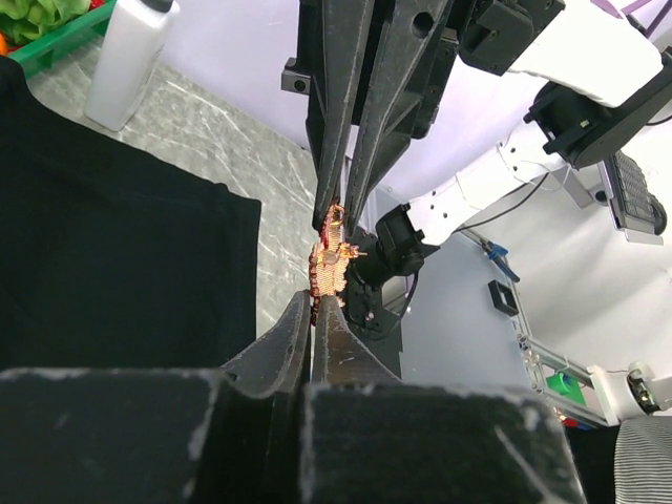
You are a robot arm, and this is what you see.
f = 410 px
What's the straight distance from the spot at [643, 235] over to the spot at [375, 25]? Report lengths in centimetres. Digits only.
73.5
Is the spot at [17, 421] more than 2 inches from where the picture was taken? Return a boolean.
False
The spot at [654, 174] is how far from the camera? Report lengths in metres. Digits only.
0.911
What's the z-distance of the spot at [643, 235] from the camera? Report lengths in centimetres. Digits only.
68.4
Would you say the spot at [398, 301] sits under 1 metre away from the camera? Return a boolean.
True
